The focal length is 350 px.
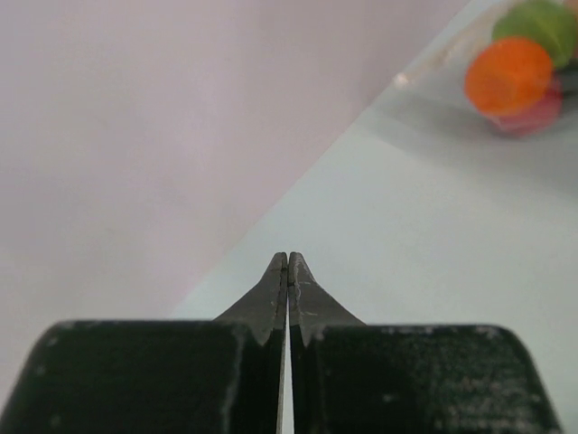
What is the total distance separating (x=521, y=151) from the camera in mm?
435

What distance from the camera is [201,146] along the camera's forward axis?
0.35 m

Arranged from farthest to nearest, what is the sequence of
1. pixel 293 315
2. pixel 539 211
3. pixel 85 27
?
pixel 539 211 > pixel 85 27 > pixel 293 315

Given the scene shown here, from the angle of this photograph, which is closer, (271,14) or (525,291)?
(271,14)

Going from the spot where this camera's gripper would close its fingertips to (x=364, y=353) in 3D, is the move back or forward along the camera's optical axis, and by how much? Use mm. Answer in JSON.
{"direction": "back", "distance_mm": 117}

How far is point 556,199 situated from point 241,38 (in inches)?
15.19

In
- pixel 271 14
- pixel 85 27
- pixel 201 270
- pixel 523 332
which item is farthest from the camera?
pixel 201 270

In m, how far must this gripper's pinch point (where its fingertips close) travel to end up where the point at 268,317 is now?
0.07

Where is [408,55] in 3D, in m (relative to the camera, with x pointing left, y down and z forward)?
(-0.174, -0.245, 0.523)

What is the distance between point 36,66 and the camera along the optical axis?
8.46 inches

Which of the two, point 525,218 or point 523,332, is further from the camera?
point 525,218

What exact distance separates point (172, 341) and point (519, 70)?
385mm

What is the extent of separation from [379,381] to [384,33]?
50.0 cm

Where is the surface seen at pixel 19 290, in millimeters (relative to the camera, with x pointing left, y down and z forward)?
(232, 60, 297)

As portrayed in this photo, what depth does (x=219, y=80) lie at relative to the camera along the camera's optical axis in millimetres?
315

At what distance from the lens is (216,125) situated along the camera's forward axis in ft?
1.12

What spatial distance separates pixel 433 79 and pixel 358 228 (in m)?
0.26

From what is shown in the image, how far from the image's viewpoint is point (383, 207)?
455mm

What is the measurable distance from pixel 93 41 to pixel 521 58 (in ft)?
1.15

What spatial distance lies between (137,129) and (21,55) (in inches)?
3.51

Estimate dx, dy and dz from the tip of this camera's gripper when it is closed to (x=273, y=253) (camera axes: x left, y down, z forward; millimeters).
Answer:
(23, 27, 321)

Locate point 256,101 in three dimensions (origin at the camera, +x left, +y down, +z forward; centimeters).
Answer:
(3.6, -12.1, 36.2)

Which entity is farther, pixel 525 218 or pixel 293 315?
pixel 525 218

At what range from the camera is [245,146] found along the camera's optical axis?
391mm

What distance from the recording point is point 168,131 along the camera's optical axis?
308mm

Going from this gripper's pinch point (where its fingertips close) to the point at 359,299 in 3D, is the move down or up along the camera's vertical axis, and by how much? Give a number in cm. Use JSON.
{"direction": "down", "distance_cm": 7.7}

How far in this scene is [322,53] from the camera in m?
0.39
